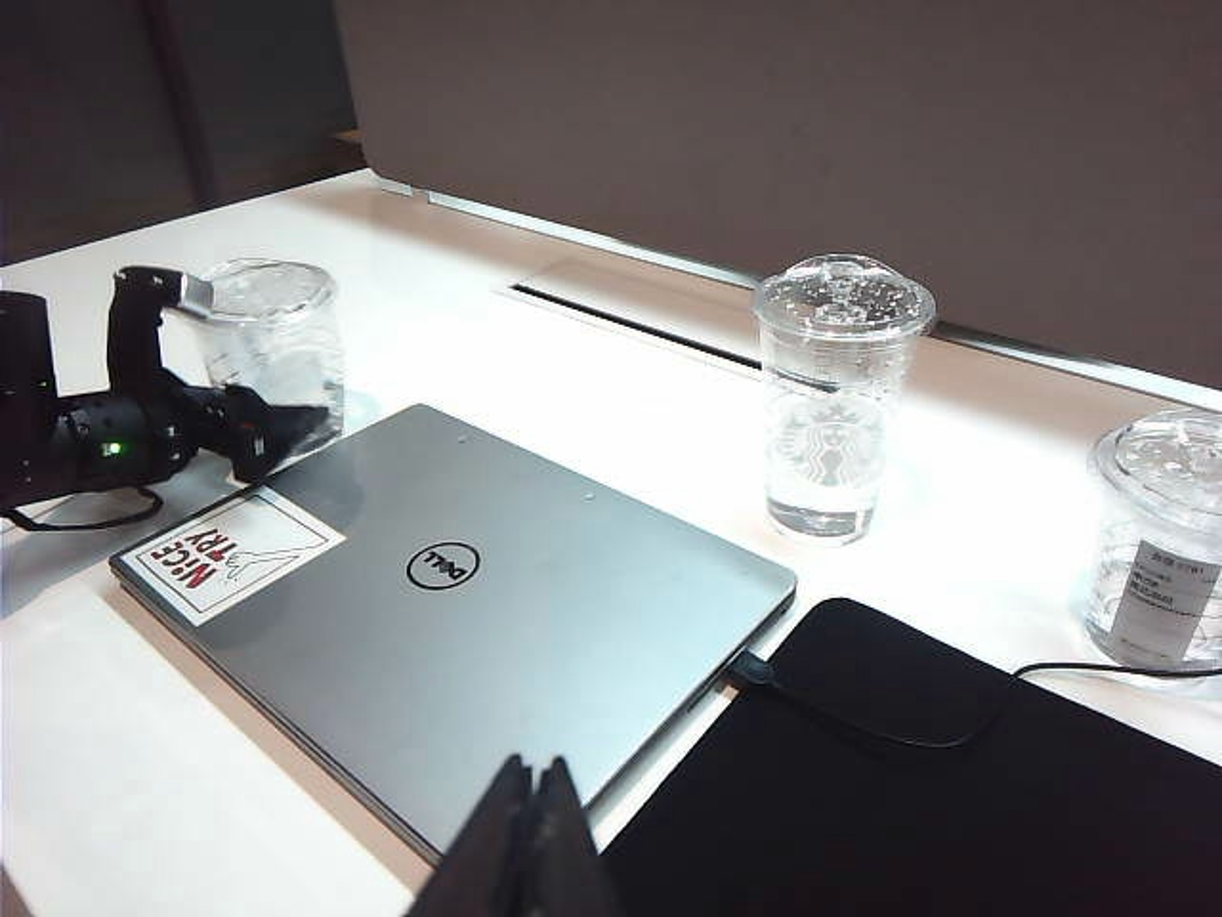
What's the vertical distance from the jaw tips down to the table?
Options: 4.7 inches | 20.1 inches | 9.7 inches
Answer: 9.7 inches
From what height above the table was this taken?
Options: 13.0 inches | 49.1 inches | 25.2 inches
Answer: 13.0 inches
